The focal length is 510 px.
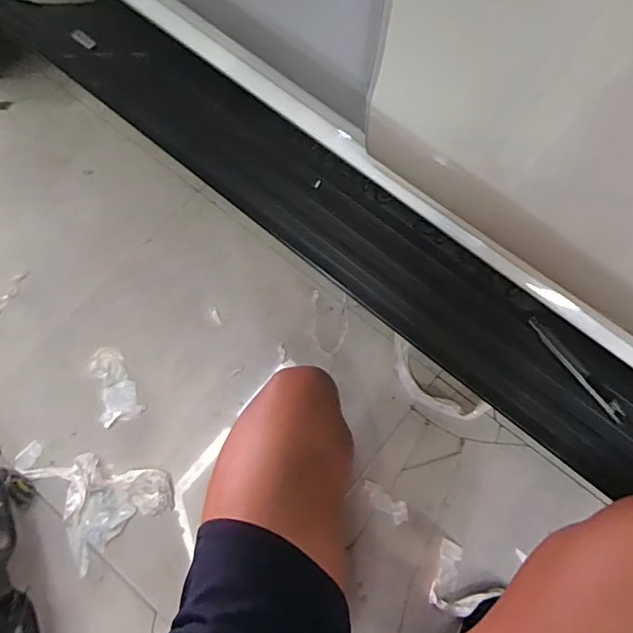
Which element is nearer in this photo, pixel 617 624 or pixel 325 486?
pixel 617 624

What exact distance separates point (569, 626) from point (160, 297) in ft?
2.712

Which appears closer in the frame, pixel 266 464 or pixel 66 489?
pixel 266 464

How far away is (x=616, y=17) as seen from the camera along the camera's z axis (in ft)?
0.741

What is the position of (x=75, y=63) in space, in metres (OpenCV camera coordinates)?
(-0.313, -0.328, 0.662)

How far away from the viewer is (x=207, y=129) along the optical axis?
2.142ft

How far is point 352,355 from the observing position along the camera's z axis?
3.088 feet

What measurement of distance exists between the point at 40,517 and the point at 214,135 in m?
0.705

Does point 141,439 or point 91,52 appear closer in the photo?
point 91,52

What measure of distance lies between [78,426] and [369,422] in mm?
520

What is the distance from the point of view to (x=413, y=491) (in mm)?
881

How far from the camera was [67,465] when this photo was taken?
0.895m

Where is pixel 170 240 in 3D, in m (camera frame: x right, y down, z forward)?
(-0.297, -0.155, 1.038)

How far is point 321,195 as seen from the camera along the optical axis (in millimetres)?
618

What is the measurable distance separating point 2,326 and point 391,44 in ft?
3.110

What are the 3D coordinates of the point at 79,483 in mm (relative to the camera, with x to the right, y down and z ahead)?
(-405, 286, 872)

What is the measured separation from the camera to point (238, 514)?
1.970ft

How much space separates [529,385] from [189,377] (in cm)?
60.0

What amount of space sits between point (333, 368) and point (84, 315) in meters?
0.487

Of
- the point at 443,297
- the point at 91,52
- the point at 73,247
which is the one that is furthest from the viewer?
the point at 73,247

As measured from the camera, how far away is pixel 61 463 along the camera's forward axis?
35.23 inches

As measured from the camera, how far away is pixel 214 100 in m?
0.656

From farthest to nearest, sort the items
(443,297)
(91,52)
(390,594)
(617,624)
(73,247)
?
1. (73,247)
2. (390,594)
3. (91,52)
4. (443,297)
5. (617,624)
